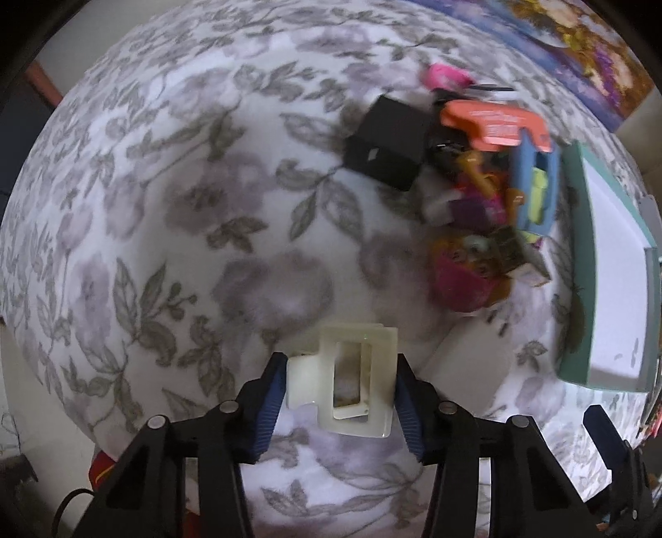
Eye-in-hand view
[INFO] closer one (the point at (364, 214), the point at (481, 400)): the point at (481, 400)
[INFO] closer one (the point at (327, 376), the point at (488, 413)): the point at (327, 376)
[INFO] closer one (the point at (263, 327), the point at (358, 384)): the point at (358, 384)
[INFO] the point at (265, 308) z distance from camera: 131 millimetres
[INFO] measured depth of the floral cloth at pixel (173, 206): 134 millimetres
